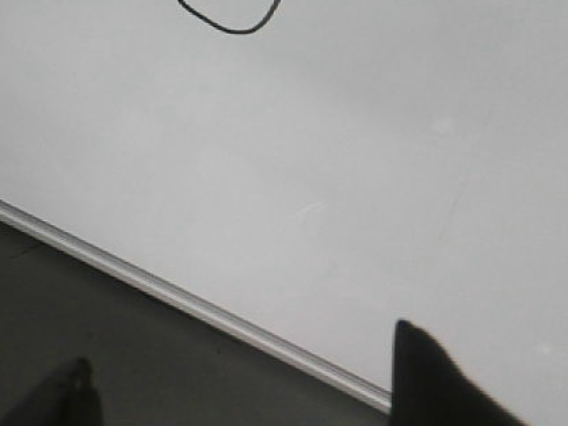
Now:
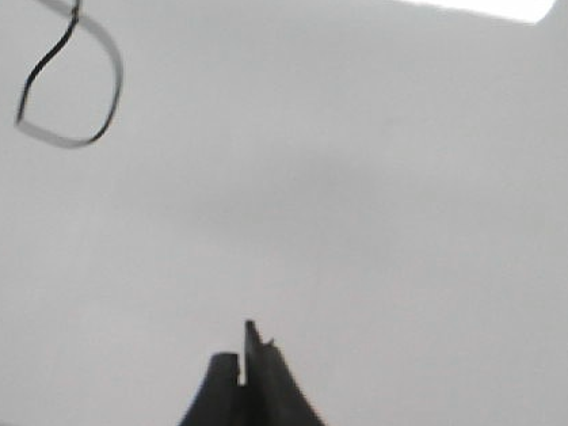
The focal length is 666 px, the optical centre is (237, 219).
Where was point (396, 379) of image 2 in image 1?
[507, 315]
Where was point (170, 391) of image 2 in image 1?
[283, 279]
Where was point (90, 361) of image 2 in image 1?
[214, 238]
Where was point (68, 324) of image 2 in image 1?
[199, 202]
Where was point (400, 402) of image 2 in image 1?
[506, 335]
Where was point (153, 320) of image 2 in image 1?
[280, 215]
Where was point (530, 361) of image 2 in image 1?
out of view
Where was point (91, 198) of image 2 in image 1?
[240, 90]
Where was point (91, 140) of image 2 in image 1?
[250, 32]
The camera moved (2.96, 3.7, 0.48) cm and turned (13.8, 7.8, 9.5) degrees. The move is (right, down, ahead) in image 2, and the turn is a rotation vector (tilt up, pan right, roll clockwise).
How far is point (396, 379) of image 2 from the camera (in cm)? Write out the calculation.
Match in image 1: (507, 315)
Lens distortion: small
Corrected for the turn = (507, 315) rotated by (-13.8, -7.8, -9.5) degrees = (444, 438)
Disparity in y = 438 - 379 = 59 px
Pixels from centre = 438 - 219 = 219 px
Depth = (focal length · move down - pixels from centre · move ahead) / disparity = (666 · 3.7 - 219 · 0.48) / 59 = (2464.2 - 105.12) / 59 = 2359.08 / 59 = 40.0 cm
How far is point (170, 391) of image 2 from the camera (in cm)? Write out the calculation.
Match in image 1: (283, 279)
Lens distortion: small
Corrected for the turn = (283, 279) rotated by (-13.8, -7.8, -9.5) degrees = (216, 446)
Disparity in y = 446 - 391 = 55 px
Pixels from centre = 446 - 219 = 227 px
Depth = (focal length · move down - pixels from centre · move ahead) / disparity = (666 · 3.7 - 227 · 0.48) / 55 = (2464.2 - 108.96) / 55 = 2355.24 / 55 = 42.8 cm
